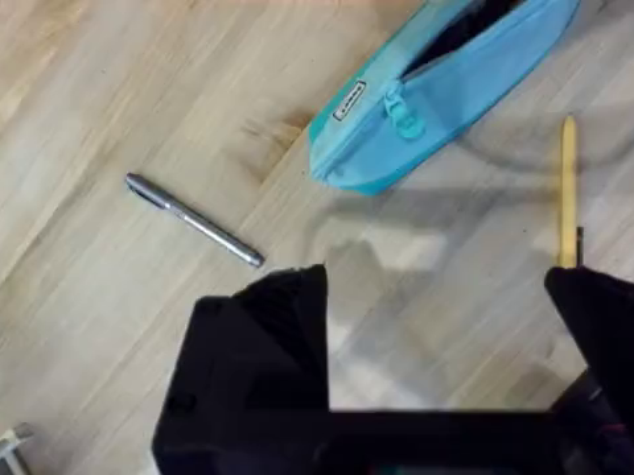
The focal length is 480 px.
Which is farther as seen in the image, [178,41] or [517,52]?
[178,41]

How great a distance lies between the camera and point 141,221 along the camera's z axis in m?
0.429

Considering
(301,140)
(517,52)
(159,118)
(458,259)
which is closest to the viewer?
(517,52)

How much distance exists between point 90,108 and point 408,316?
0.334 m

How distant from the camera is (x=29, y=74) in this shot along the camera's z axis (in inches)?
17.71

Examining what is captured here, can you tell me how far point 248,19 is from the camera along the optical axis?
407mm

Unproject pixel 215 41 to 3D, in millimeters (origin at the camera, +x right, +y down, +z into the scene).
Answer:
(-86, -167, 413)

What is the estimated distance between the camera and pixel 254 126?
0.407m

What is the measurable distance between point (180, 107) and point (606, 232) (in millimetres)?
358

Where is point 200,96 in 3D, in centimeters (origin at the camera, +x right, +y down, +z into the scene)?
(-10.0, -12.1, 41.7)

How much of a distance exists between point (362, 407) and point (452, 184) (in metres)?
0.194

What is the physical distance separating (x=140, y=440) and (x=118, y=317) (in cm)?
11.1

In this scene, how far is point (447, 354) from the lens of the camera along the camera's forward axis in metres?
0.378

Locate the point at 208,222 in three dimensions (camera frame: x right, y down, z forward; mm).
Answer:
(-93, -13, 416)

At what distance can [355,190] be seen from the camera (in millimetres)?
391

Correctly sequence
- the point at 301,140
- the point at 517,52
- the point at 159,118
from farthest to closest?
the point at 159,118, the point at 301,140, the point at 517,52

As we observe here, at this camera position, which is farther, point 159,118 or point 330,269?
point 159,118

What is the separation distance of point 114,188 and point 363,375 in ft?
0.896

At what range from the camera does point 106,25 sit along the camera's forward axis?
434mm

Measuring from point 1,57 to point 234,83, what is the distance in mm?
230

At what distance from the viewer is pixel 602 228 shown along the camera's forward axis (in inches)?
13.93

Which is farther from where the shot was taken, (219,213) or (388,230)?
(219,213)

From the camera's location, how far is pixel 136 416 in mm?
433
